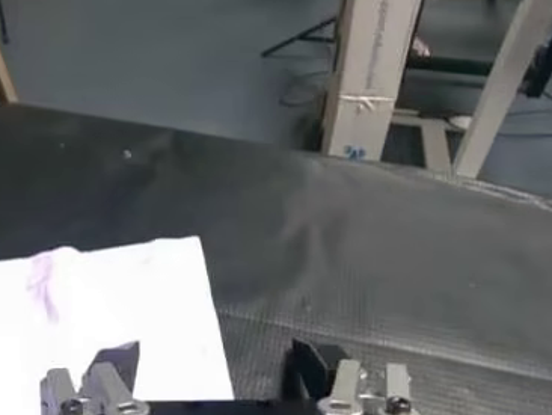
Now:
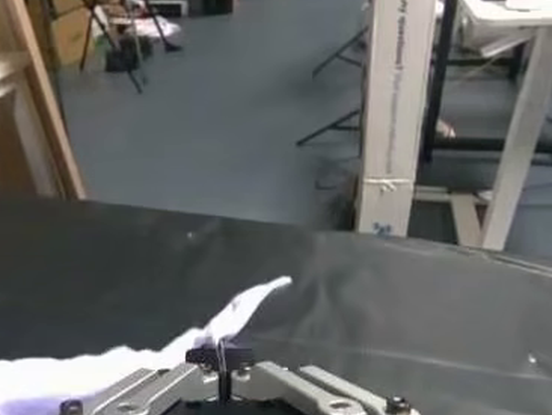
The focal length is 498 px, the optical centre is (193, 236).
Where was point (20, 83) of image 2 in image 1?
out of view
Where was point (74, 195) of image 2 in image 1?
[4, 98]
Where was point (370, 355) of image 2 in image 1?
[388, 348]
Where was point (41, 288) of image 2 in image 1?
out of view
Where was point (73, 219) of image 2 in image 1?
out of view
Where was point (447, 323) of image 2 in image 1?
[495, 300]
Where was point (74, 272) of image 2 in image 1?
out of view
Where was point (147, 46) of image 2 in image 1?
out of view
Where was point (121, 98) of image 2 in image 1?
out of view
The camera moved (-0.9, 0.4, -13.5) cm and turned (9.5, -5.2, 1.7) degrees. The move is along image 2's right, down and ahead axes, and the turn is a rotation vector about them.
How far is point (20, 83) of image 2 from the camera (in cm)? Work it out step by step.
Same point in image 1: out of view, so can't triangulate
Estimated depth ≈ 118.6 cm
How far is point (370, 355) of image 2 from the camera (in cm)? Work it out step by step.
Same point in image 1: (388, 348)
Lens distortion: small
With the camera's turn undone = (388, 348) rotated by (-9.5, 5.2, -1.7) degrees = (460, 439)
Shift in x = 460 - 370 = 90 px
Pixels from centre = 460 - 193 = 267 px
Depth = (focal length * move right - pixels from centre * move ahead) / shift = (498 * (-0.9) - 267 * (-13.5)) / 90 = (-448.2 - (-3604.5)) / 90 = 3156.3 / 90 = 35.1 cm
